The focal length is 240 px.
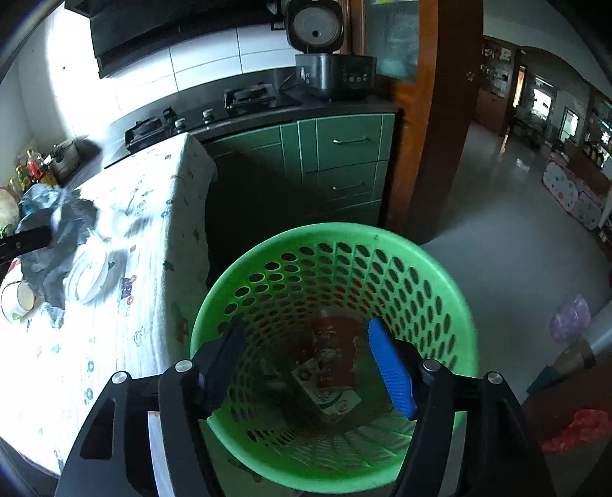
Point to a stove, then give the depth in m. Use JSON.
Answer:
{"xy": [207, 111], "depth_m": 0.654}

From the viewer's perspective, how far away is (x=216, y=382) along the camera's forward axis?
0.238 ft

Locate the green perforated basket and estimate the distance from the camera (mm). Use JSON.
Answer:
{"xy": [440, 291], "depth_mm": 223}

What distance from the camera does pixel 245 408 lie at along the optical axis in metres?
0.20

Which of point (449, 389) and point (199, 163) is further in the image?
point (199, 163)

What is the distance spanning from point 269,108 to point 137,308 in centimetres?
75.1

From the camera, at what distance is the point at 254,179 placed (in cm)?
77.8

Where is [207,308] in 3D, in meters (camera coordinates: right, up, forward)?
(-0.094, -0.047, 0.211)

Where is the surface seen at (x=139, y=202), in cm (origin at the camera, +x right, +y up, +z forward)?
(-28.7, 10.1, 32.8)

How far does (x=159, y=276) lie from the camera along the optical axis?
221mm

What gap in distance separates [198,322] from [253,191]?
0.69m

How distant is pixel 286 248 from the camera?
0.893 ft

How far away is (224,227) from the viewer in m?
0.88

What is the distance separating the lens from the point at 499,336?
83.9cm

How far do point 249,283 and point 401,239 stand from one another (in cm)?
17.9

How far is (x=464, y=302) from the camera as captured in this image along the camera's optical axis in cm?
19.6

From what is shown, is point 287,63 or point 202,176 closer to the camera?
point 202,176

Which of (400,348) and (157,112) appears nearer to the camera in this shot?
(400,348)

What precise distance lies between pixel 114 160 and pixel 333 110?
2.598ft
